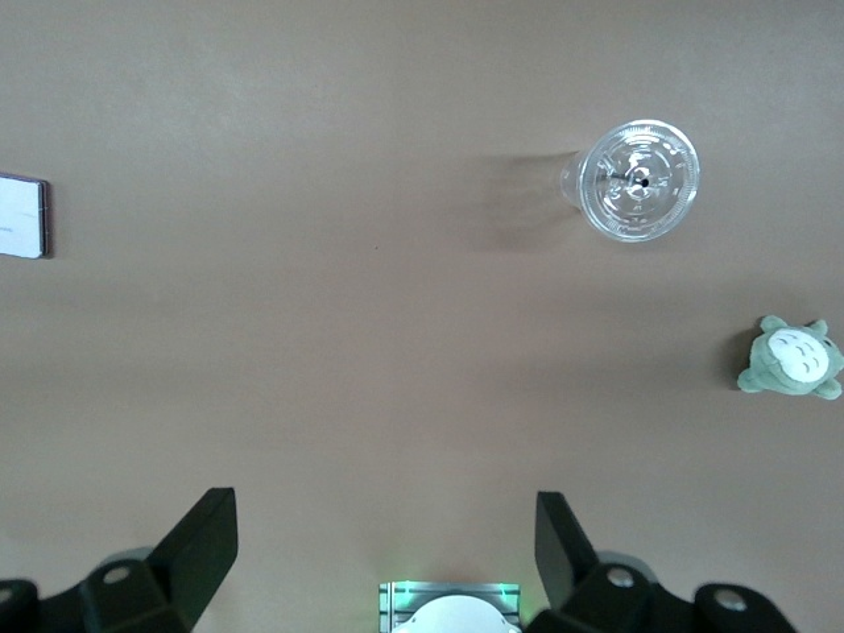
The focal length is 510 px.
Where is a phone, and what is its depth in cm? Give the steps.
Position in the image: (24, 216)
Edge pixels: (25, 177), (25, 257)
Size in the image = 257 - 177 = 80 px
Physical size ≈ 8.7 cm
Depth = focal length * physical size / size in the image = 510 * 8.7 / 80 = 55.5 cm
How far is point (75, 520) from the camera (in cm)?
67.5
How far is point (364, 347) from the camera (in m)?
0.608
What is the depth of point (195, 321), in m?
0.599
